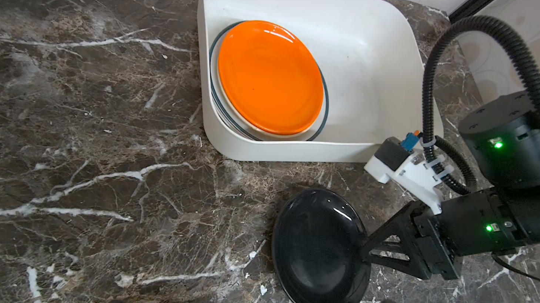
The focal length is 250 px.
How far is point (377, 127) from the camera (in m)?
0.441
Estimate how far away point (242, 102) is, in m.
0.298
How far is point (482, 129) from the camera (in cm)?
21.1
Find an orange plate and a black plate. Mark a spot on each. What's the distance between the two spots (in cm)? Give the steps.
Orange plate: at (270, 76), depth ~ 32.8 cm
Black plate: at (322, 269), depth ~ 32.4 cm
Offset across the image ~ 24.6 cm
Depth offset = 32.8 - 32.4 = 0.4 cm
Distance = sqrt(offset across the image**2 + depth offset**2) = sqrt(24.6**2 + 0.4**2) = 24.6 cm
